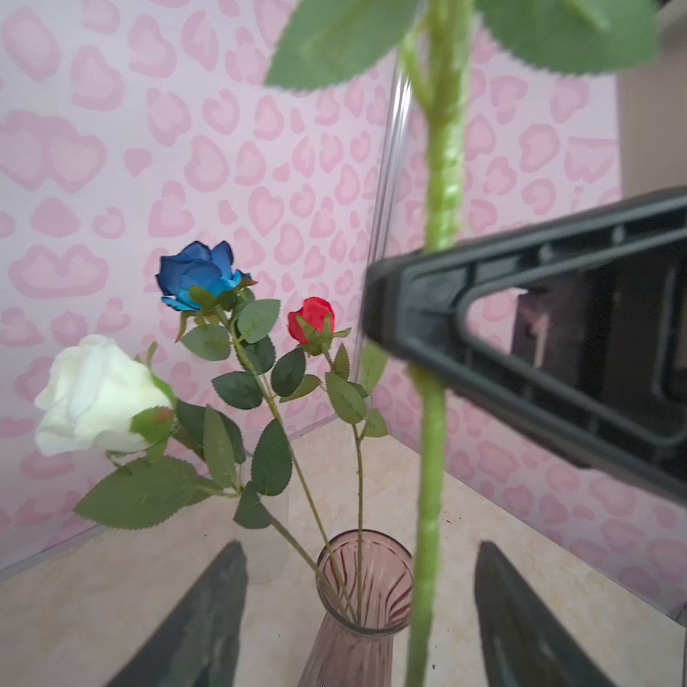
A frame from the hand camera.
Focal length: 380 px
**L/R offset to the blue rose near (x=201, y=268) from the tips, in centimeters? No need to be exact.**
11 centimeters to the left

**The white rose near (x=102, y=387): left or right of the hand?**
left

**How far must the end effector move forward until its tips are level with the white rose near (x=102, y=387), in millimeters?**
about 85 millimeters

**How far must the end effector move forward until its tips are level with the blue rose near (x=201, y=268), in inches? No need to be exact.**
about 9 inches

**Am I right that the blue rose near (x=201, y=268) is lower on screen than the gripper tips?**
no

